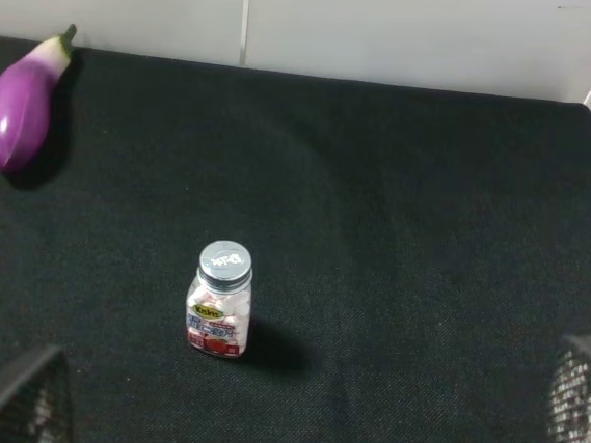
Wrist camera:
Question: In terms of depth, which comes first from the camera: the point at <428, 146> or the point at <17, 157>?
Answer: The point at <17, 157>

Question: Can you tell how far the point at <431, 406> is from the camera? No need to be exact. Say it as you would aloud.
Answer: Forty-two centimetres

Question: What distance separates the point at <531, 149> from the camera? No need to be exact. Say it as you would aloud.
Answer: Sixty-two centimetres

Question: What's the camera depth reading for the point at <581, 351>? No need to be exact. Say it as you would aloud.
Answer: Ten centimetres

